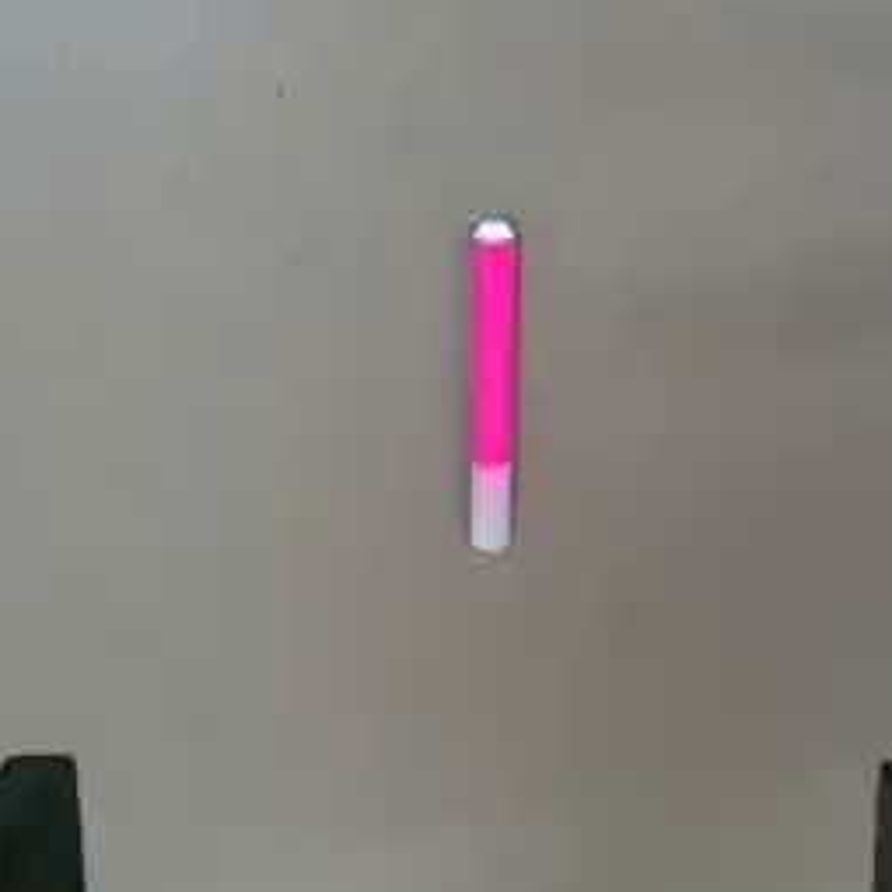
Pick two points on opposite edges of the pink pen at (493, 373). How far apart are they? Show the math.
Actual size ≈ 13.5 cm
Edge pixels: (490, 551), (497, 222)
Size in the image = √((497 - 490)² + (551 - 222)²) = 329 px
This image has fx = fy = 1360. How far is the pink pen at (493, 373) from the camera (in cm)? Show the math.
Depth = focal length × actual size / size in the image = 1360 × 13.5 / 329 = 55.8 cm
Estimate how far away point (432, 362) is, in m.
0.541
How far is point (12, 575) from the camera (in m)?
0.559
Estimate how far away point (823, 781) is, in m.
0.597
